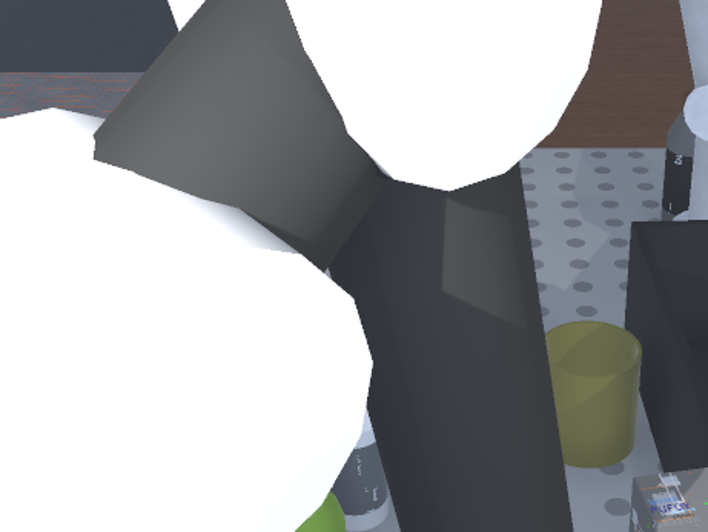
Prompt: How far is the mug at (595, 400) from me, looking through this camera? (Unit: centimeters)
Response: About 83.9 centimeters

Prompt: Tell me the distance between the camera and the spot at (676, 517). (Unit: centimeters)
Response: About 54.5 centimeters

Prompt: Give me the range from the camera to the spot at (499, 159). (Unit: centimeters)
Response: About 34.4 centimeters

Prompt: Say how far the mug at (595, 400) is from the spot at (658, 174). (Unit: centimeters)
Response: About 55.7 centimeters

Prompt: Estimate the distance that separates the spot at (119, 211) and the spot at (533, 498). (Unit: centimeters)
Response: About 23.9 centimeters

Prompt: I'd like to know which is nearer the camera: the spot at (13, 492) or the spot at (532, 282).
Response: The spot at (13, 492)

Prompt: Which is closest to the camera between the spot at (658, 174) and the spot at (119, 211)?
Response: The spot at (119, 211)

